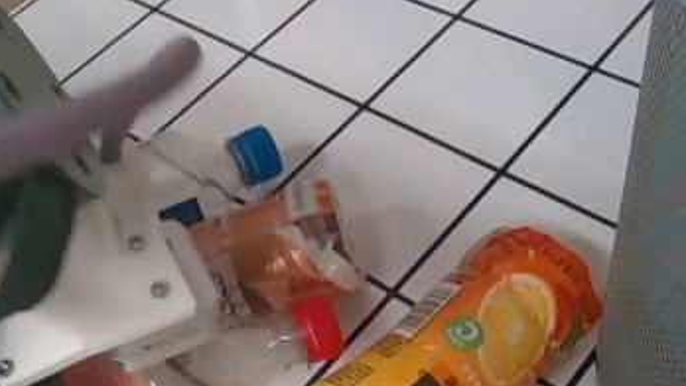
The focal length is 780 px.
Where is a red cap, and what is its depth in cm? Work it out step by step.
Pixel: (318, 327)
Edge pixels: (310, 298), (326, 359)
Size in pixels = √((326 - 310)² + (359 - 298)²) = 63 px
Real size ≈ 3.0 cm
Depth = focal length · real size / size in pixels = 780 · 3.0 / 63 = 37.1 cm
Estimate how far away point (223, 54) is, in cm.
53.5
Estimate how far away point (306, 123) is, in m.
0.49
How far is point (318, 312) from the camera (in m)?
0.37
